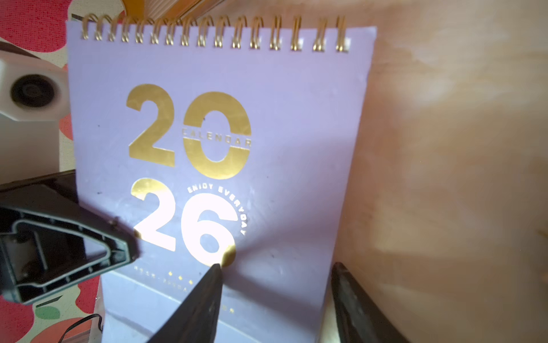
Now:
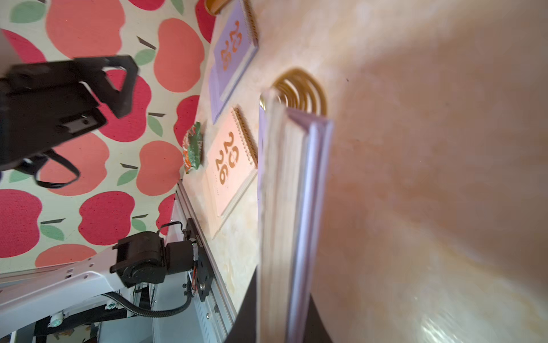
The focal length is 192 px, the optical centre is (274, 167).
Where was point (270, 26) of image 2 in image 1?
hidden
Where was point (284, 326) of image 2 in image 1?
moved
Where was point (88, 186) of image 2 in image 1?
out of view
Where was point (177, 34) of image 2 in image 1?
hidden
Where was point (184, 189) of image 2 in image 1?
hidden
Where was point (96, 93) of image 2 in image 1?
moved
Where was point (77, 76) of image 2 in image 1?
moved
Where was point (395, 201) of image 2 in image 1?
out of view
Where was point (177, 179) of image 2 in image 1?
hidden
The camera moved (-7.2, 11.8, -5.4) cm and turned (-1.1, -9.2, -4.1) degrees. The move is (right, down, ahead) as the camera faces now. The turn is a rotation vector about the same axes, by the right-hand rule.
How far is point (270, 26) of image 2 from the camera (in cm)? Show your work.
In image 1: hidden, so can't triangulate
Depth ≈ 33.0 cm
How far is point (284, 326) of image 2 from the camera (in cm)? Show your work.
In image 1: it moved, so can't triangulate
Depth ≈ 6.1 cm
